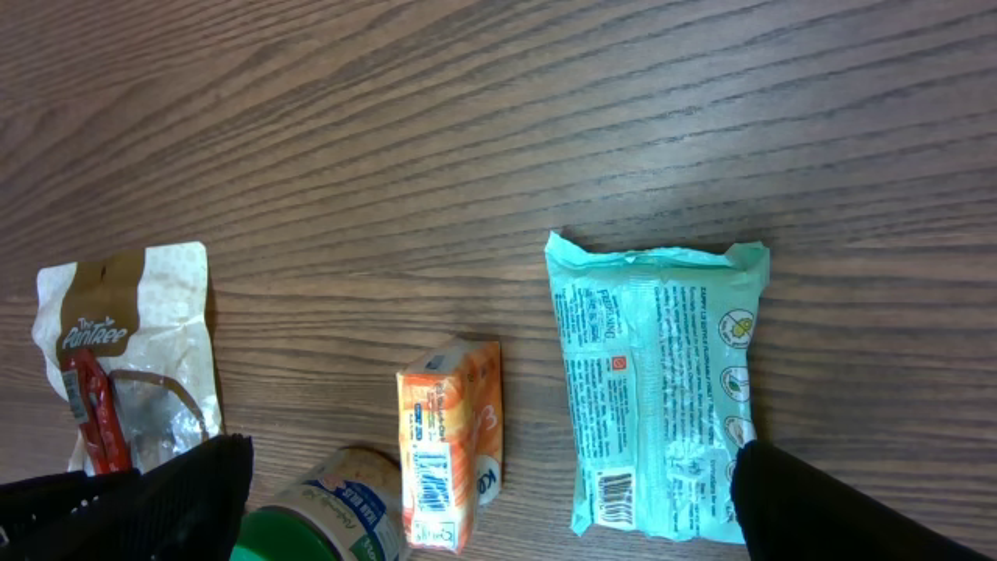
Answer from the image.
The tan plastic snack pouch seen at column 119, row 303 and the barcode seen at column 430, row 460 differ in distance from the gripper's fingertips, and the farther object is the tan plastic snack pouch.
The green lid seen at column 278, row 524 lies, in relation to the tan plastic snack pouch seen at column 119, row 303, on the right side of it in the image.
direction to move the green lid seen at column 278, row 524 to reach the orange packet seen at column 452, row 381, left or right: right
toward the tan plastic snack pouch seen at column 119, row 303, the camera-relative depth direction for the green lid seen at column 278, row 524: farther
In this shot, the vertical image direction of the green lid seen at column 278, row 524 with respect to the orange packet seen at column 452, row 381 is down.
